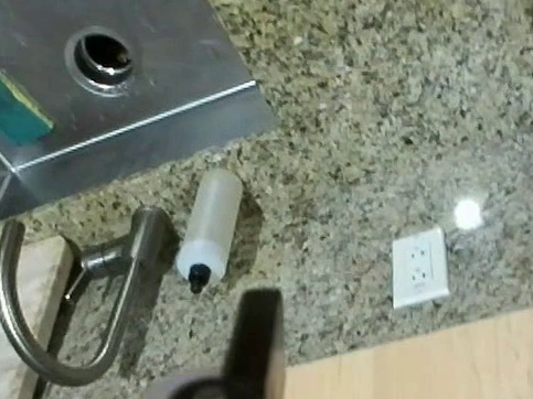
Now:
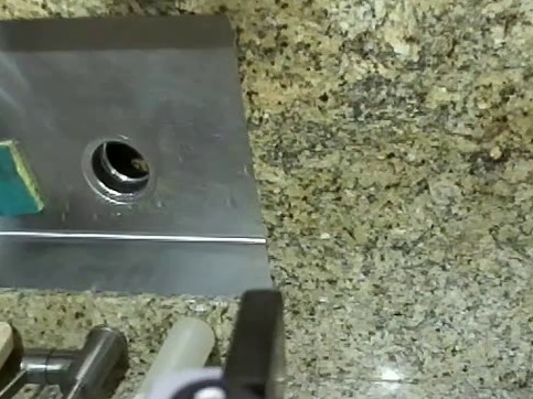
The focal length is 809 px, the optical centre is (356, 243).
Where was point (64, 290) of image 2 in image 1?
[95, 187]
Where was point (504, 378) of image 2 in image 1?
[520, 122]
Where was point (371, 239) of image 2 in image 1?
[341, 27]
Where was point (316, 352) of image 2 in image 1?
[337, 162]
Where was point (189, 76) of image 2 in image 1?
out of view
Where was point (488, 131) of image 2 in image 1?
out of view
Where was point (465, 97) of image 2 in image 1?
out of view
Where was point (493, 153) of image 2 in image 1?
out of view
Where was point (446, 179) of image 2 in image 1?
out of view
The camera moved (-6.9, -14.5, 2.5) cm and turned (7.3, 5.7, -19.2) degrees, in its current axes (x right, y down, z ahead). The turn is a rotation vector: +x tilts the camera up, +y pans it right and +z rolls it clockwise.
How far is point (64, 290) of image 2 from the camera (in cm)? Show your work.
Match in image 1: (95, 187)
Lens distortion: small
Without the rotation = (95, 187) rotated by (-7.3, -5.7, 19.2) degrees = (24, 189)
Disparity in y = 189 − 290 = -101 px
Pixels from centre = 189 − 243 = -54 px
Depth = (focal length × move down − pixels from centre × move ahead) ÷ disparity = (809 × (-14.5) − (-54) × 2.5) ÷ (-101) = (-11730.5 − (-135)) ÷ (-101) = -11595.5 ÷ (-101) = 114.8 cm
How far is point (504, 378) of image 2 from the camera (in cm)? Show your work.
Match in image 1: (520, 122)
Lens distortion: small
Without the rotation = (520, 122) rotated by (-7.3, -5.7, 19.2) degrees = (451, 271)
Disparity in y = 271 − 378 = -107 px
Pixels from centre = 271 − 243 = 28 px
Depth = (focal length × move down − pixels from centre × move ahead) ÷ disparity = (809 × (-14.5) − 28 × 2.5) ÷ (-107) = (-11730.5 − 70) ÷ (-107) = -11800.5 ÷ (-107) = 110.3 cm
